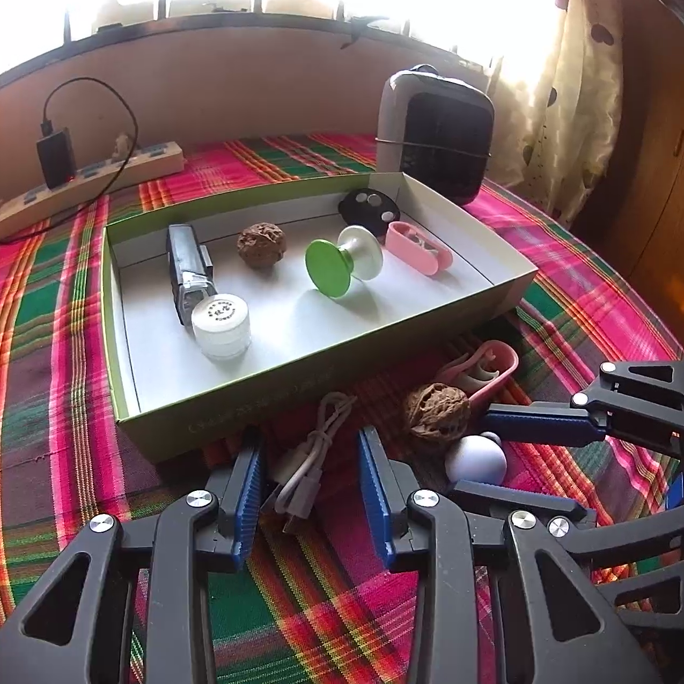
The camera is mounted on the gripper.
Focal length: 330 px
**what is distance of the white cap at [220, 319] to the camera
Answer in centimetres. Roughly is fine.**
around 14 cm

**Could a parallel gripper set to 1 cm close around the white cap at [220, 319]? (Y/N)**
N

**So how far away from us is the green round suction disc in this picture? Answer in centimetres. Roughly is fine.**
around 17 cm

